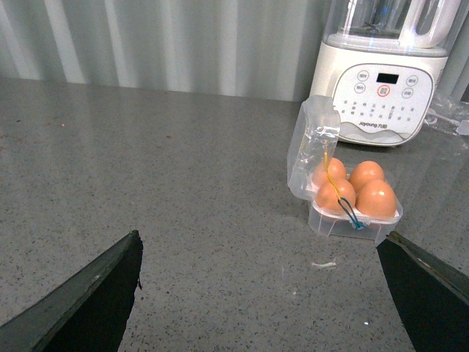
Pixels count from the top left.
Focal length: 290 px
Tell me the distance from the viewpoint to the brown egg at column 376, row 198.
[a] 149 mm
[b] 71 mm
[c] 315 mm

[c]

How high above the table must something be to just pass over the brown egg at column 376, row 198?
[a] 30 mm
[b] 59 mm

[b]

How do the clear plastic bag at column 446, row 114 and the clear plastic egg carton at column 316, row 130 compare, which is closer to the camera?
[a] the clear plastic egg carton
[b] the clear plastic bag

[a]

